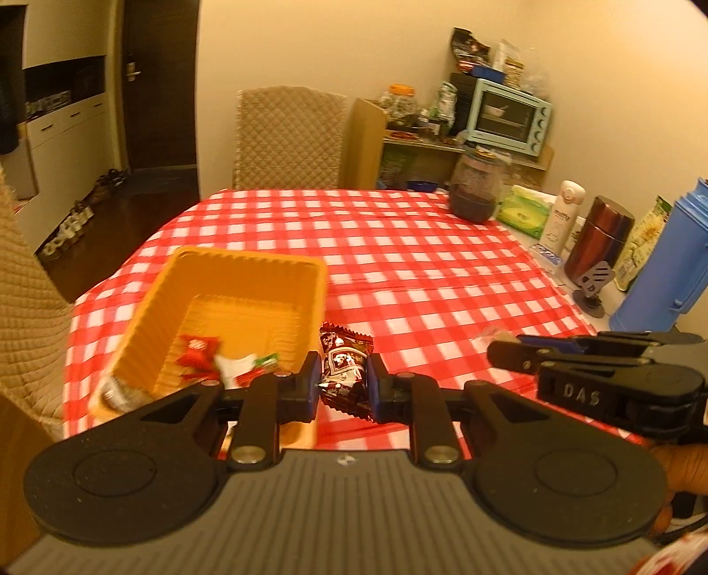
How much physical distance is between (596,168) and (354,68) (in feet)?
3.815

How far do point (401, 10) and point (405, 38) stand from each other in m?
0.150

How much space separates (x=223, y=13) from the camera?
1.003 metres

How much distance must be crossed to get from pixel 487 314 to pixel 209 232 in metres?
0.514

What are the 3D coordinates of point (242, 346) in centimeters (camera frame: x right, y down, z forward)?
(-12.6, 8.4, 38.9)

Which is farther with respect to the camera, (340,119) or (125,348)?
(340,119)

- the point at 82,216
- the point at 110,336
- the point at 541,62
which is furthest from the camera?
the point at 82,216

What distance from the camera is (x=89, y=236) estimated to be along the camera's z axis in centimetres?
179.5

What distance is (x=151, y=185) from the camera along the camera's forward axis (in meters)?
2.510

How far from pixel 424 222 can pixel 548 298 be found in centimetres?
31.6

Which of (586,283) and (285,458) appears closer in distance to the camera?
(285,458)

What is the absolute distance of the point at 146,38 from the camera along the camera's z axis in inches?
77.78

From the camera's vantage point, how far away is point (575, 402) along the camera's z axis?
0.119 meters

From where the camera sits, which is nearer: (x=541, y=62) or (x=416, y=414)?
(x=416, y=414)

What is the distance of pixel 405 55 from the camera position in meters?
1.274

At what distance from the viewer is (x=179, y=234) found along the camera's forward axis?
1.866 feet

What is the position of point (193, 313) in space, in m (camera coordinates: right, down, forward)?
(-0.207, 0.047, 0.417)

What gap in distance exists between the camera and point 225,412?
0.291 ft

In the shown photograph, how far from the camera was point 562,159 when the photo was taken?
1239 millimetres

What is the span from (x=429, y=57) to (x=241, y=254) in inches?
57.36

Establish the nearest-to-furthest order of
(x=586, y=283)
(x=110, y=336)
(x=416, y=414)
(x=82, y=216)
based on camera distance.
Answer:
(x=416, y=414), (x=110, y=336), (x=586, y=283), (x=82, y=216)

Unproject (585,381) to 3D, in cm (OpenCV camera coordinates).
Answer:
(10.9, 4.6, 11.4)

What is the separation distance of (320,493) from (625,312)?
0.692 meters
